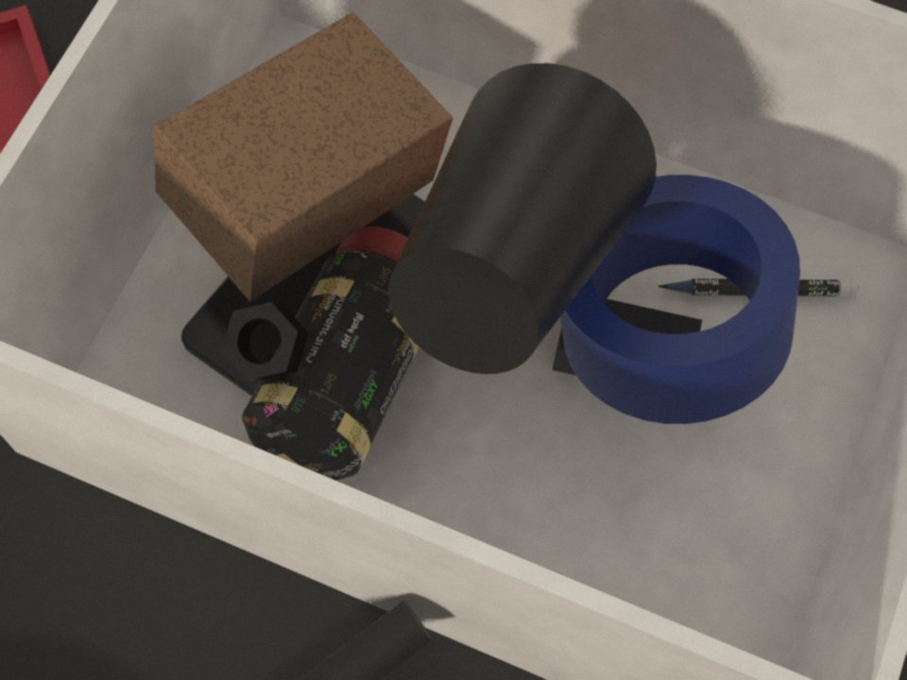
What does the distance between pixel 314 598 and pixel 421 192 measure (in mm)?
230

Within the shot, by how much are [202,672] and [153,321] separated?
185 mm

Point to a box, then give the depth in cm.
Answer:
(299, 153), 61.3 cm

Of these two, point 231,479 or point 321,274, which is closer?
point 231,479

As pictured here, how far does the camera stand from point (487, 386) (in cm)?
69.7

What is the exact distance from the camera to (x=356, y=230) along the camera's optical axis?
0.667 meters

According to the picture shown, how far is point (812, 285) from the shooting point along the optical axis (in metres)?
0.714

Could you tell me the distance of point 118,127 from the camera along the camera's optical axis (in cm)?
63.3

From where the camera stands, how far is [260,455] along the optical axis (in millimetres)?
506

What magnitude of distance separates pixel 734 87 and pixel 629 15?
6.5 cm

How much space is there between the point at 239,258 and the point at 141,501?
0.138m

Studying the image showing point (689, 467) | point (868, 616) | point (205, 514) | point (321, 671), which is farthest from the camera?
point (689, 467)

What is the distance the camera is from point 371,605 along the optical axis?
655 mm

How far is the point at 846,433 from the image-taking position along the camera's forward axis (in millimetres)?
692

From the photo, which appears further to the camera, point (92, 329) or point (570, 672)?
point (92, 329)

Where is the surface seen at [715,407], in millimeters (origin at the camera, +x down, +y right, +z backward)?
(30, 118, -605)

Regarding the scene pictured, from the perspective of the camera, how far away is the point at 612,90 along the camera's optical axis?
0.563m

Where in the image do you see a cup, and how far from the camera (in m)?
[521, 215], 0.514 m

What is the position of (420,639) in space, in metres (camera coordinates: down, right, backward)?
(0.129, -0.014, -0.579)
